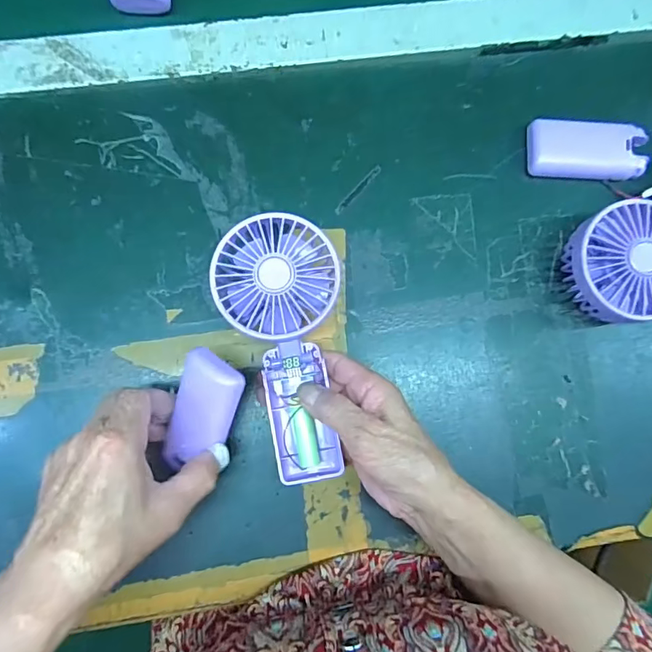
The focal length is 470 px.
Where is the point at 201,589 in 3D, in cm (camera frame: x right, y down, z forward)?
(-9.0, 19.2, 33.8)

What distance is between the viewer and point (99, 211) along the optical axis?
14.27 inches

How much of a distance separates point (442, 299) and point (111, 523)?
269mm

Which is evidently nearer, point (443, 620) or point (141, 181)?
point (443, 620)

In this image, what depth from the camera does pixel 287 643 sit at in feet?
0.84

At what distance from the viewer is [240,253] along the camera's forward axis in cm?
32.9

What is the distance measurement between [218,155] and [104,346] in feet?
0.56

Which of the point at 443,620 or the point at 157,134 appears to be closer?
the point at 443,620

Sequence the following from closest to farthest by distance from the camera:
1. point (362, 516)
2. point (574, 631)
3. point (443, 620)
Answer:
point (443, 620) → point (574, 631) → point (362, 516)

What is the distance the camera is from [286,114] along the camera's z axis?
379 millimetres

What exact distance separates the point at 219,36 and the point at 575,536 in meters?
0.47

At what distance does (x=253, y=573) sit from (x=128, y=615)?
94 mm

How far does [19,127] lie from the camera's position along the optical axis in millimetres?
366

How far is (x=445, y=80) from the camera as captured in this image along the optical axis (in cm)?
39.1

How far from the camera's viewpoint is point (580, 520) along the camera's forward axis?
0.36 metres

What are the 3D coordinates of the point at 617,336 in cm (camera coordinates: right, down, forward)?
(23.1, 0.8, 37.5)

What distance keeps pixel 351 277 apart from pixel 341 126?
122 millimetres

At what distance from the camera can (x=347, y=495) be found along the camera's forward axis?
35.1 cm

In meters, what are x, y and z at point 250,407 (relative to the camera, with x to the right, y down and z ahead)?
(-0.057, 0.062, 0.356)

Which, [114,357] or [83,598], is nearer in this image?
[83,598]

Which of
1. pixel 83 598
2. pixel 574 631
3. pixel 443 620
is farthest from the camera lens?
pixel 574 631

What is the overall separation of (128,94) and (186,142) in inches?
2.19

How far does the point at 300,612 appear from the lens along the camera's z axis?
29.2cm
